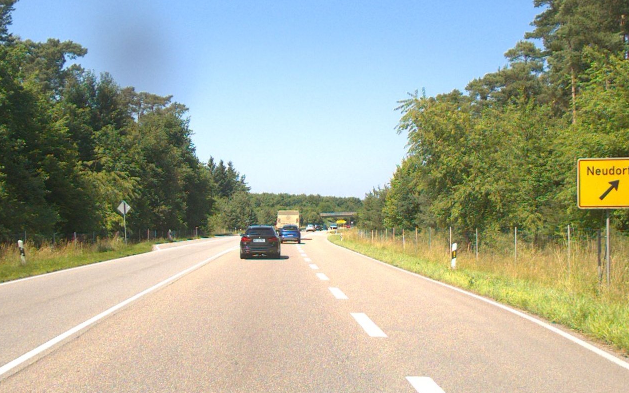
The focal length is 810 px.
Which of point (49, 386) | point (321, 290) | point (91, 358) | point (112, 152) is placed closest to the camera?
point (49, 386)

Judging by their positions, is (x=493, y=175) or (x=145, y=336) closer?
(x=145, y=336)

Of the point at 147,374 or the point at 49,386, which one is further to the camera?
the point at 147,374

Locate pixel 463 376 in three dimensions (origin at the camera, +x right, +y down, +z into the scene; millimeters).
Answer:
(1524, 1756, 8250)

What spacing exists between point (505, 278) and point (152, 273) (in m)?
10.6

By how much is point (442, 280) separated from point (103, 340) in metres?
14.1

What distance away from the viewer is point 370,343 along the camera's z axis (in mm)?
10370

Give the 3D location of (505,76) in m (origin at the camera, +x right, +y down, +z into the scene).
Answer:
(17.30, -10.35, 74.41)

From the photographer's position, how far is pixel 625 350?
10135 mm

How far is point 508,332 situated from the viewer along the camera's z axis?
1169cm

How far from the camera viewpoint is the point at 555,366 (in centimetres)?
892

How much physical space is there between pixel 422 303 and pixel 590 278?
168 inches

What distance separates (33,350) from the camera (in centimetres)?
945

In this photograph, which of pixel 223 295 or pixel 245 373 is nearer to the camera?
pixel 245 373

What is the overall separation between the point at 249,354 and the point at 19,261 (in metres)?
17.3

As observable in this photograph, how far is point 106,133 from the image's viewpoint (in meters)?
79.2

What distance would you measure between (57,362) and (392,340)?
14.2 feet

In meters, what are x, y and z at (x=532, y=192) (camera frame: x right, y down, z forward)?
(13.30, -0.23, 49.82)

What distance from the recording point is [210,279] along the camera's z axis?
22.3 m

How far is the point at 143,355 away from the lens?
29.9 feet

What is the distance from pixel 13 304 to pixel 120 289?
349 cm

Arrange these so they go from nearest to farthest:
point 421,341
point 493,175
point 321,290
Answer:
point 421,341
point 321,290
point 493,175

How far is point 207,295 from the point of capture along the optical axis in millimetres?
17149
